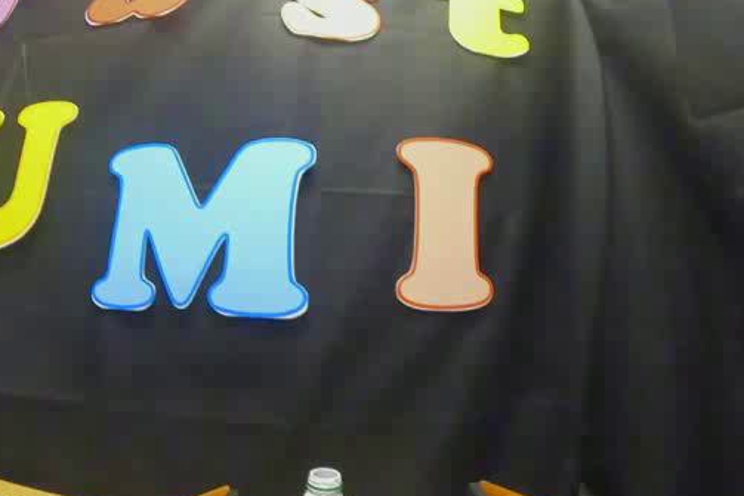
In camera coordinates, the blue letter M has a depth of 0.675m.
